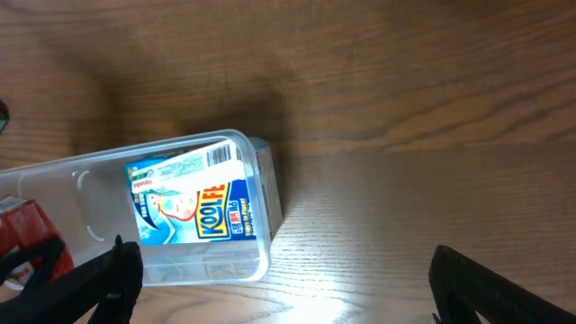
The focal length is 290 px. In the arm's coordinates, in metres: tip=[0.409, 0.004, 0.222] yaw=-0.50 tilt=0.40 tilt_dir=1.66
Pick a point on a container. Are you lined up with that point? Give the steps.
Container: at (78, 188)
Spot straight below the gripper: (334, 172)
Error right in the image ≈ -0.352 m
Error up in the image ≈ -0.036 m
Image right, in the arm's axes = (cos(yaw), sin(yaw)) = (cos(-0.50), sin(-0.50)) = (0.878, -0.479)
Image up, in the arm's axes = (-sin(yaw), cos(yaw)) = (0.479, 0.878)
Move = error right × image right + error up × image up = -0.352 × (0.878, -0.479) + (-0.036) × (0.479, 0.878) = (-0.326, 0.137) m
New position = tip + move = (0.409, 0.004) + (-0.326, 0.137) = (0.083, 0.141) m
Length of the move = √((-0.326)² + 0.137²) = 0.354 m
Lined up (within 0.02 m)? 0.354 ≥ 0.02, so no
